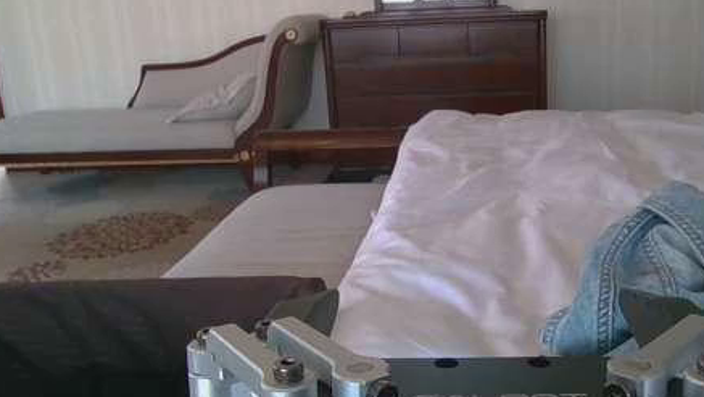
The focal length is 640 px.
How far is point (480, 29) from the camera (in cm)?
330.6
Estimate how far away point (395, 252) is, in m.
0.839
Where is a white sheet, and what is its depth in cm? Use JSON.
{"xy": [495, 205], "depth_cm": 103.0}
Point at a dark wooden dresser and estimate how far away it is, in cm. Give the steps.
Pixel: (398, 66)
Endpoints: (326, 72), (545, 61)
Size in the image = √((545 - 326)² + (72 - 61)²) = 219 px
True size ≈ 115.8 cm
Depth = focal length · true size / size in the image = 640 · 115.8 / 219 = 338.4 cm
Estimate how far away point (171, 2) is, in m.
3.834
